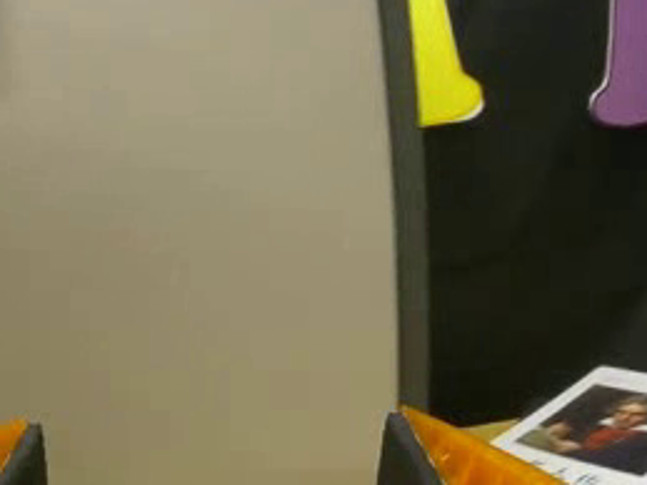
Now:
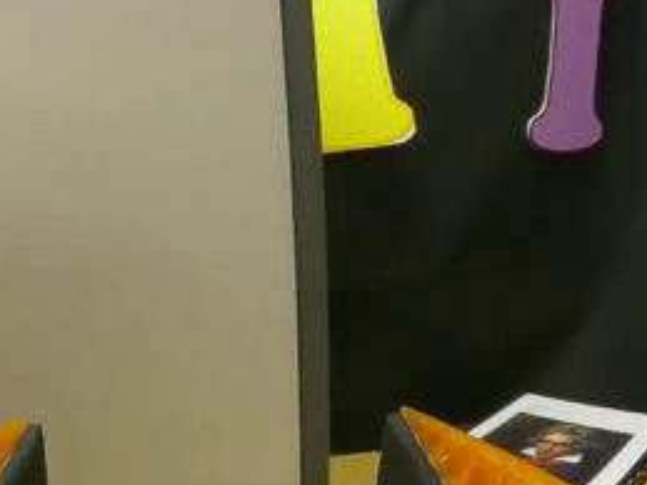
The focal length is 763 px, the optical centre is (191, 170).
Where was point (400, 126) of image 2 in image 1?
[469, 102]
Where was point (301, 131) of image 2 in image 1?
[398, 99]
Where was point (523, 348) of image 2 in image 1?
[592, 322]
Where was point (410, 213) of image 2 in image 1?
[479, 190]
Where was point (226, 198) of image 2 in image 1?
[324, 167]
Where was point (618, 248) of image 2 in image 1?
out of view
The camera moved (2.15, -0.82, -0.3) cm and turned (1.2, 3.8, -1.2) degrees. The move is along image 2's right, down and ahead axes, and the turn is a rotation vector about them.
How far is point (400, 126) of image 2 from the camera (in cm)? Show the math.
Same point in image 1: (469, 102)
Lens distortion: too large to triangulate
Depth by eye ≈ 84.7 cm
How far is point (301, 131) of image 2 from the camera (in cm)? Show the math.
Same point in image 1: (398, 99)
Lens distortion: too large to triangulate
Depth by eye ≈ 34.6 cm
